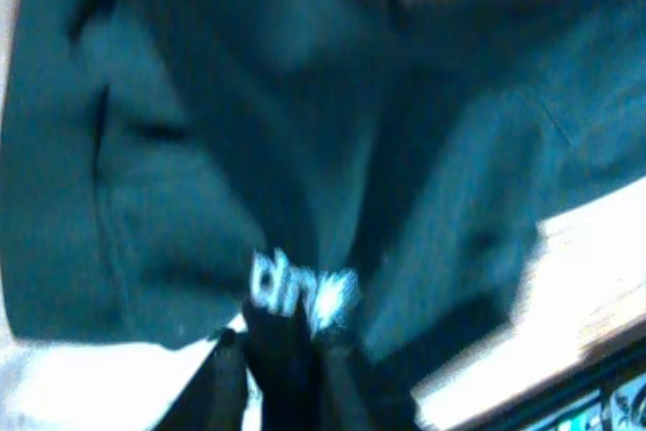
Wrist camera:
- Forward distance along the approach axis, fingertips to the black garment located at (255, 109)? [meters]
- 0.16 m
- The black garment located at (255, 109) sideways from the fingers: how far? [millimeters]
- Left by 14 mm
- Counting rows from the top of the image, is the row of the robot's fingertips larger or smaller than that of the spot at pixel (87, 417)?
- Smaller
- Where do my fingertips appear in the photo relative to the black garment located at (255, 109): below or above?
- Below
